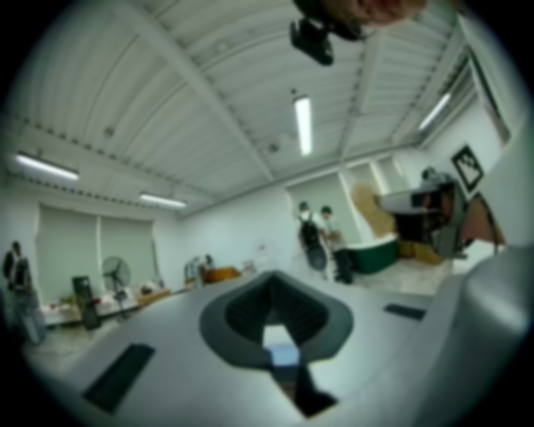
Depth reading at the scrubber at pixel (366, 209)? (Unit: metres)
Around 0.15m
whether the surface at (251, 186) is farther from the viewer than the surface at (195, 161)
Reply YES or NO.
YES
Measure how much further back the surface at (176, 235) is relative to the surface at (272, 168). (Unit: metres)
Around 0.73m
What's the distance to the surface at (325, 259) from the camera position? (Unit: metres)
Around 1.96m
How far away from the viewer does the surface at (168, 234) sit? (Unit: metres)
Around 3.45m
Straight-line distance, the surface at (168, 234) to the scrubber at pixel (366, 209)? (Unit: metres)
Around 4.85m
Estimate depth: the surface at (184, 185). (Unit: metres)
Around 2.54m
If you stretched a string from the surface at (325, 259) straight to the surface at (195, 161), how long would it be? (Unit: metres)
Around 2.88m
